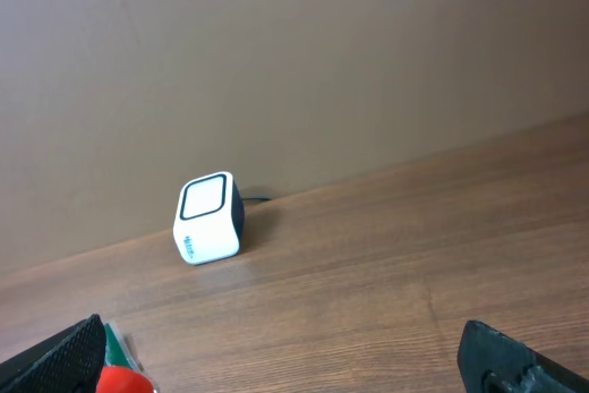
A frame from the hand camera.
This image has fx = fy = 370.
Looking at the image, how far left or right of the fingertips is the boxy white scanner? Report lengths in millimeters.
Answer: Left by 102 millimeters
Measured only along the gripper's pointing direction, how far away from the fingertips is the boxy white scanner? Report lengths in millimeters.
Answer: 391 millimeters
